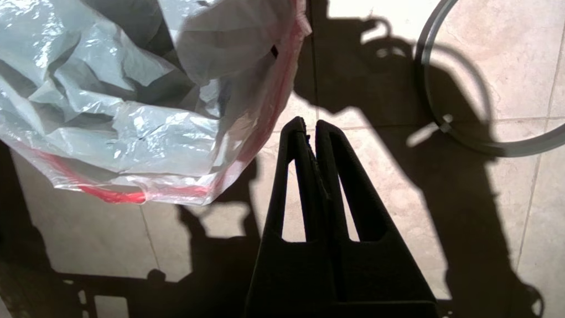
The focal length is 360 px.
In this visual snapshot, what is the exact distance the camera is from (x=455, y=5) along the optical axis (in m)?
0.419

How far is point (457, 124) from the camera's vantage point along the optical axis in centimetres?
47.9

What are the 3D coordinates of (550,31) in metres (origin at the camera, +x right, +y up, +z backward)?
(0.326, 0.154, -0.421)

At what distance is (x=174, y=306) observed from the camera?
68.9 centimetres

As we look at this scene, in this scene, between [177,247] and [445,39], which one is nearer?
[445,39]

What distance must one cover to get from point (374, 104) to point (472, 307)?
40.3cm

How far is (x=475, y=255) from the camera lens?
566 millimetres

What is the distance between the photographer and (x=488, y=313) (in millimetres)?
613

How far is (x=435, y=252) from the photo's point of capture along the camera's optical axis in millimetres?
572

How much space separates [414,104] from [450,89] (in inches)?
1.89

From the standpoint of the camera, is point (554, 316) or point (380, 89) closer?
point (380, 89)

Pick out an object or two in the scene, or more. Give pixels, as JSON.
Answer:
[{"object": "hem", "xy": [275, 108]}]

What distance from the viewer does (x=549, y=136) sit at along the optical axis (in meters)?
0.474

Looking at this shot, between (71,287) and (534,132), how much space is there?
0.834 metres

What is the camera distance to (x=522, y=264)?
565 millimetres

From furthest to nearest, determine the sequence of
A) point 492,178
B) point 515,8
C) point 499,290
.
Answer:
point 499,290, point 492,178, point 515,8

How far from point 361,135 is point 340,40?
0.134 metres

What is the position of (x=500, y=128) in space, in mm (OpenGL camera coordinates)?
(295, 41, -477)
